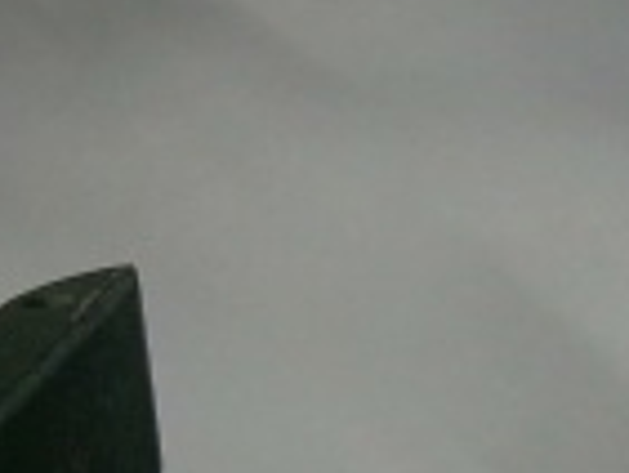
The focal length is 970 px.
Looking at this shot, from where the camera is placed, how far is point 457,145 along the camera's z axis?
191mm

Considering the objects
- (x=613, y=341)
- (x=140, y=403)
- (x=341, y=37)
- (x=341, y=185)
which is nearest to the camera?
(x=140, y=403)

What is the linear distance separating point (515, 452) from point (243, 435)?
0.049m

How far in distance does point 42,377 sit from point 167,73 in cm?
16.2

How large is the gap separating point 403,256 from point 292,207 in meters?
0.029

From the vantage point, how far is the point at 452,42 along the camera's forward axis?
0.208 meters

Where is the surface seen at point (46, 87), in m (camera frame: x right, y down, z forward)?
(-0.063, -0.035, 0.250)

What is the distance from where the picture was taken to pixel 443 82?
0.663 feet

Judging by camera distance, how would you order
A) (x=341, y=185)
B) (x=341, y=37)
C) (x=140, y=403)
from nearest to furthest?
(x=140, y=403)
(x=341, y=185)
(x=341, y=37)

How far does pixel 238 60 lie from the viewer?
9.03 inches

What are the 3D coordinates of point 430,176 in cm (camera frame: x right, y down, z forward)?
(2.3, -1.1, 18.9)

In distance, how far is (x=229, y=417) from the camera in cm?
17.4

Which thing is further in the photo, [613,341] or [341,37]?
[341,37]

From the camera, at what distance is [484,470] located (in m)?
0.149

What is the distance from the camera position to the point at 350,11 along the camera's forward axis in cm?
22.6

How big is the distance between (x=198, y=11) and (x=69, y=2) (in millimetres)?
42

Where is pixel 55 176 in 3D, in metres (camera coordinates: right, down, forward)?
(-0.056, -0.013, 0.230)

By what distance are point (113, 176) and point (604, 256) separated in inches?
4.37

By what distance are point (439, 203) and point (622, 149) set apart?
35 millimetres

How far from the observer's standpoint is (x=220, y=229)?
0.201 metres

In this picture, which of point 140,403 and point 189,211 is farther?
point 189,211

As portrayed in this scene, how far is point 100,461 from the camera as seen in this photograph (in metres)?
0.090
